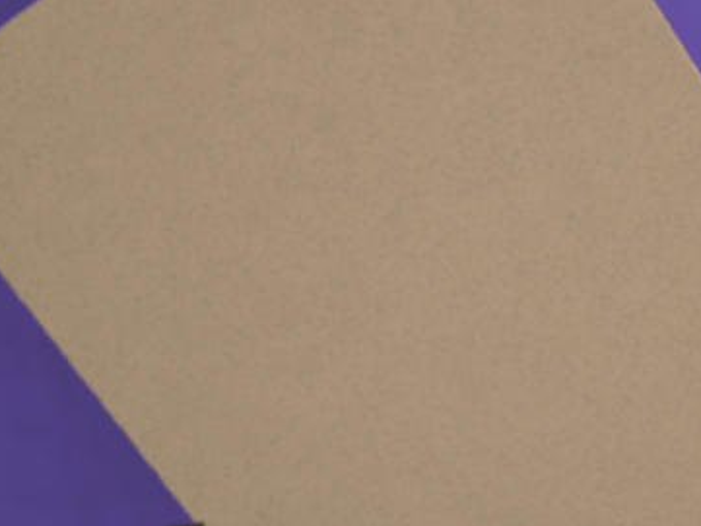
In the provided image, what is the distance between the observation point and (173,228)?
0.210 metres

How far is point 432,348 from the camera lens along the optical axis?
0.213 m

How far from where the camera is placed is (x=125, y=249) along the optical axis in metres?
0.211

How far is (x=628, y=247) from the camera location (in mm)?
209

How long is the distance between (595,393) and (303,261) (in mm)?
69

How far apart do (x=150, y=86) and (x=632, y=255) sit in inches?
4.19

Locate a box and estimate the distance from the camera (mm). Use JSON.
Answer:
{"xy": [412, 255], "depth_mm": 210}

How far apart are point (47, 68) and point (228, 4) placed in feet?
0.128

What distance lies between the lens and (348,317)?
0.696ft

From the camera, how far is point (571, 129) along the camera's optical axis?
205mm

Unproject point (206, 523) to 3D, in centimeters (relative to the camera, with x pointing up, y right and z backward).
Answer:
(-5.7, -3.1, -22.0)

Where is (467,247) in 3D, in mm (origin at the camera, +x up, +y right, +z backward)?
(3, 25, -209)

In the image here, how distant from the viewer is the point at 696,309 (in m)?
0.211

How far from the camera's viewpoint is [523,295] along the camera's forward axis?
0.692ft
